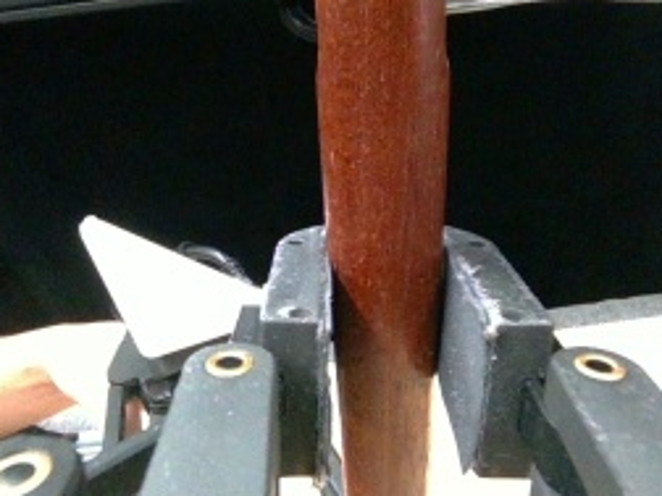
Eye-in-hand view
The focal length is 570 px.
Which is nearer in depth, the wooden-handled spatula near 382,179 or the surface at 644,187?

the wooden-handled spatula near 382,179

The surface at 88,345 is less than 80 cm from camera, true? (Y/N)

Y

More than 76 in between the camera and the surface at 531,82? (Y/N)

N

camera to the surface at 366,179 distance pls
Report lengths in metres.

0.078 m

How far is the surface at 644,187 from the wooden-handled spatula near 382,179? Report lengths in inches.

50.2 in

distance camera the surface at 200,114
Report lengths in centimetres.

104.7 cm

